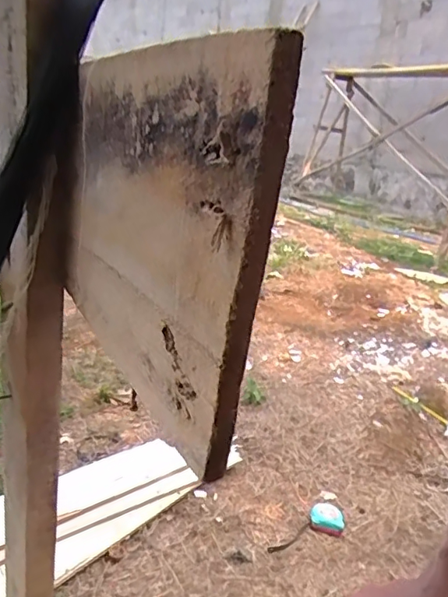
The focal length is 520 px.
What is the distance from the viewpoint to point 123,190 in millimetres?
268

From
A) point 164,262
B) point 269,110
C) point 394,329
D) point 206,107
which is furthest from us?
point 394,329

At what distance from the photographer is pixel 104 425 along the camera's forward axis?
1378 mm

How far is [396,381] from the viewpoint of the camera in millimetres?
1703

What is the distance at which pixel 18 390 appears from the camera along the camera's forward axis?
425 millimetres

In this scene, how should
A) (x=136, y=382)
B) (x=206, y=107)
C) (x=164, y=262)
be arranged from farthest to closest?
(x=136, y=382) → (x=164, y=262) → (x=206, y=107)

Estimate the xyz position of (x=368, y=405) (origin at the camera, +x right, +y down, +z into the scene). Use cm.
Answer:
(42.9, 31.8, 153.5)

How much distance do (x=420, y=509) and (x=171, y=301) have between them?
120.2 cm

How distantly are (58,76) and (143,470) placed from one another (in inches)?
39.43

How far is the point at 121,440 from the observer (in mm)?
1325

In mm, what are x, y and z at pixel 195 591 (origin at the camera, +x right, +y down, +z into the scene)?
(-51, 513, 903)

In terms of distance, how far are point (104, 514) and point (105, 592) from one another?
0.572 ft

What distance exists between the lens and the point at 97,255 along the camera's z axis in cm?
32.0

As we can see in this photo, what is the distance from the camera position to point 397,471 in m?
1.33

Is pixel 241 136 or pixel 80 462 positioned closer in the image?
pixel 241 136

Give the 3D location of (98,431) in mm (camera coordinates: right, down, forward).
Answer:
(-328, 348, 1351)

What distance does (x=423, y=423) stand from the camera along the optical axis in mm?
1529

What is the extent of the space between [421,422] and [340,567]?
0.66 metres

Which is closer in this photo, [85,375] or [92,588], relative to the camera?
[92,588]

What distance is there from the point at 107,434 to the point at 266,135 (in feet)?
4.24

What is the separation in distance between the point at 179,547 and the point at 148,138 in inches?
37.65

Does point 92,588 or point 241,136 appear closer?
point 241,136

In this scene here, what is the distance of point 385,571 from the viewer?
39.62 inches
